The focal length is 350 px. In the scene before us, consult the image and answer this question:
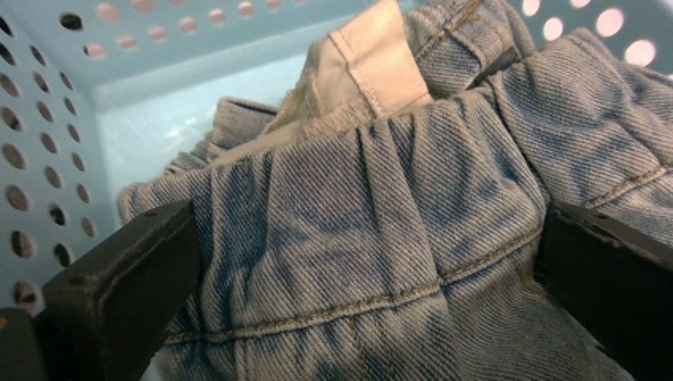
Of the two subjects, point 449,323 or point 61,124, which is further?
point 61,124

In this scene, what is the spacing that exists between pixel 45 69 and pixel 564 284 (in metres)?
0.197

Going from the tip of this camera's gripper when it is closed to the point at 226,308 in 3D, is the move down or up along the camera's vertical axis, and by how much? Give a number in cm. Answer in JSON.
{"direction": "down", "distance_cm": 2.1}

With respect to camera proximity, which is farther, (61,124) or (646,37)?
(61,124)

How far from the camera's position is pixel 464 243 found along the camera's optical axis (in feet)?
0.249

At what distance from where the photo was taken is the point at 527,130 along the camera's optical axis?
0.274ft

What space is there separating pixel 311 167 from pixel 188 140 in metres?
0.116

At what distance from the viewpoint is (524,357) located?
0.079 m

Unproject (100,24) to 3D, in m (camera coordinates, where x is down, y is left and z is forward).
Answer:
(-0.074, 0.105, 0.152)

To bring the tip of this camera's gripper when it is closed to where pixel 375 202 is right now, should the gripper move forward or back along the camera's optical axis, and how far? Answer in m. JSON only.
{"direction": "back", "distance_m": 0.036}

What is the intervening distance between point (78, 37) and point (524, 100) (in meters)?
0.180

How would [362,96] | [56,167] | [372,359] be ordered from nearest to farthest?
1. [372,359]
2. [362,96]
3. [56,167]

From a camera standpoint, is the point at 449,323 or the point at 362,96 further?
the point at 362,96

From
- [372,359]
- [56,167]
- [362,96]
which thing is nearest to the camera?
[372,359]

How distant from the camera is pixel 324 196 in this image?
0.262 ft

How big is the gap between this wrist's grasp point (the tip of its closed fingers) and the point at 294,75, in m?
0.108

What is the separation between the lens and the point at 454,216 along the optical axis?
77mm

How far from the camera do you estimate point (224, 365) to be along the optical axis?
7.9cm

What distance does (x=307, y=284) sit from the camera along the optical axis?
0.074 meters

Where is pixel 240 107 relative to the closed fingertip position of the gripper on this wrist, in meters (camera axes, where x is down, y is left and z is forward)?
(-0.041, 0.048, 0.023)

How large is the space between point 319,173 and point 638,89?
0.085 metres

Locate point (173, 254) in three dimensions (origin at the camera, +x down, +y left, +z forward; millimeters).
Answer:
(14, 35, 75)

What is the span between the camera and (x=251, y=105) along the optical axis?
138 millimetres

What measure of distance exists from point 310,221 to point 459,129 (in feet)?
0.132

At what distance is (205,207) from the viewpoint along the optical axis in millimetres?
87

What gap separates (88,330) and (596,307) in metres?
0.093

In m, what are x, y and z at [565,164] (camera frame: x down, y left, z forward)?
(-0.006, -0.054, 0.081)
